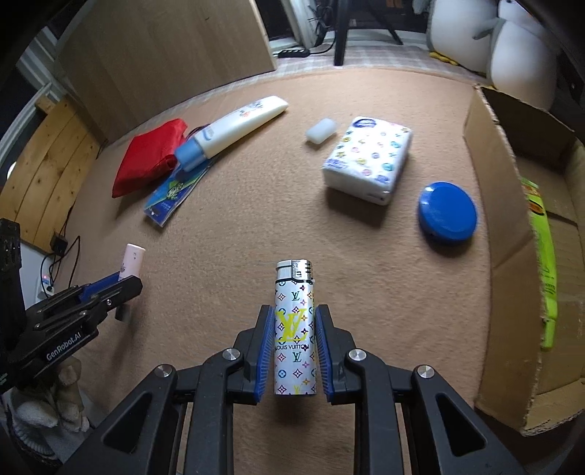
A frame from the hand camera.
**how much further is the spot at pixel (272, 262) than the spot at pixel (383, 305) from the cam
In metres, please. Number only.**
0.033

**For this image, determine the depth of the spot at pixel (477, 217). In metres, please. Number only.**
0.126

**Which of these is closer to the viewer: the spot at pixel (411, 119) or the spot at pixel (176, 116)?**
spot at pixel (411, 119)

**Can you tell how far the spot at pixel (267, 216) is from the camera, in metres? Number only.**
0.189

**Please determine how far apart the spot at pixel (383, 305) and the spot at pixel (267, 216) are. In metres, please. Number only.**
0.116

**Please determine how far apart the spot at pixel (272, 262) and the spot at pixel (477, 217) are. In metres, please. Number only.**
0.164

